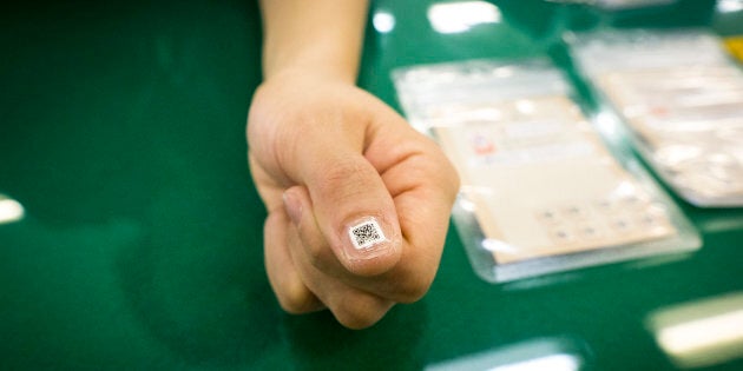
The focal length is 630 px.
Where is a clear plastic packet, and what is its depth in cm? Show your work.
Pixel: (537, 172)
Edge pixels: (402, 68), (650, 254)
Size in pixels = sqrt((650 - 402)^2 + (254 - 68)^2) = 310 px
True size: about 11.5 cm
Distance = focal length * true size / size in pixels = 630 * 11.5 / 310 = 23.4 cm
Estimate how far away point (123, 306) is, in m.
0.187
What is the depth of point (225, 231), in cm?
20.9
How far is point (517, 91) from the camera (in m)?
0.264
